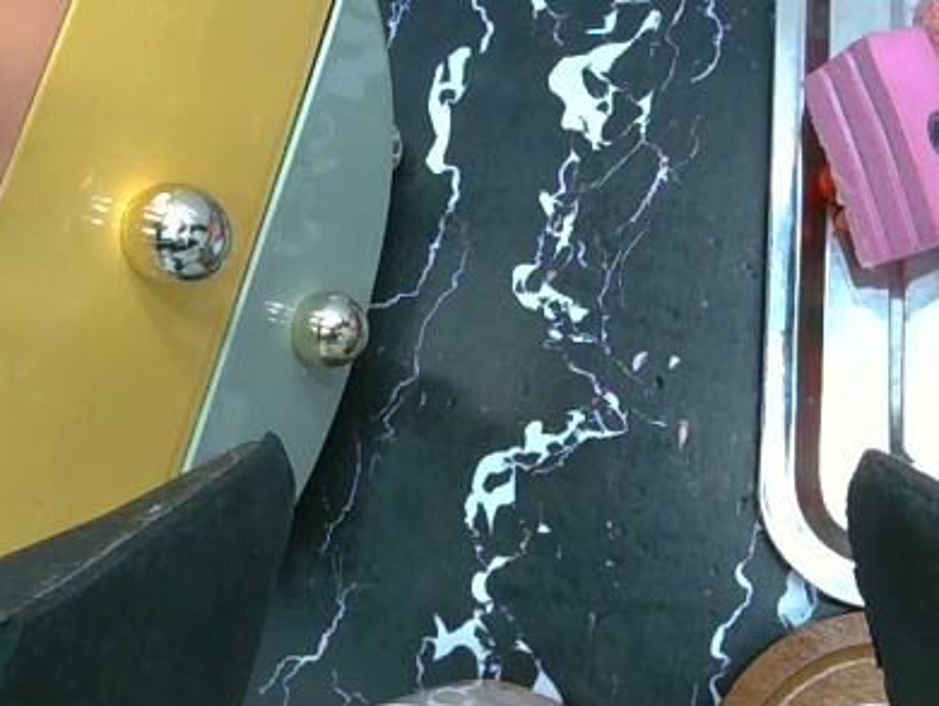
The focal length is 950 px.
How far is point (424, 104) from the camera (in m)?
0.36
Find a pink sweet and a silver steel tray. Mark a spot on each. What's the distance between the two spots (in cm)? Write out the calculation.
Pink sweet: at (884, 107), depth ≈ 27.7 cm
Silver steel tray: at (920, 360), depth ≈ 30.4 cm
Gap across the image ≈ 7.7 cm
Depth gap = 30.4 - 27.7 = 2.7 cm
Total distance = √(gap across the image² + depth gap²) = √(7.7² + 2.7²) = 8.2 cm
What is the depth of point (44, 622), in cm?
8.3
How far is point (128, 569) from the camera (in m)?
0.10
